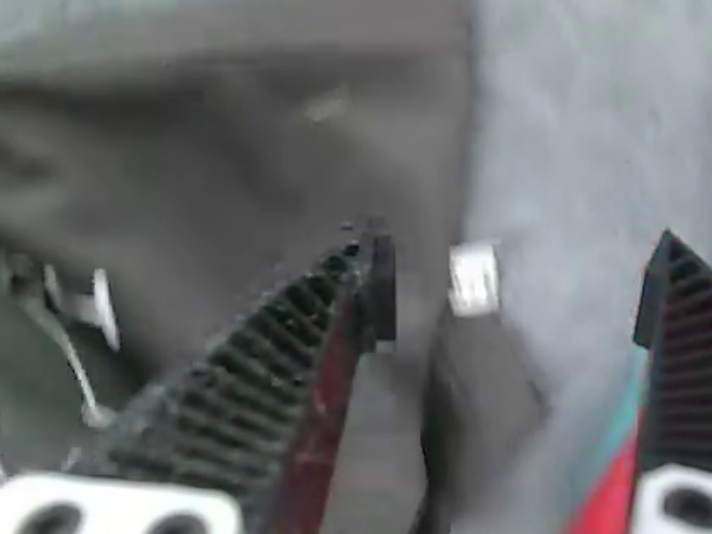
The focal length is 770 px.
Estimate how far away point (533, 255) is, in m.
0.208
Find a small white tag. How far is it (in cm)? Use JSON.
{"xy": [473, 277], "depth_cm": 20.9}
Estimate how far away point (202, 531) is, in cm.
7.4
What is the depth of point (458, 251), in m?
0.207
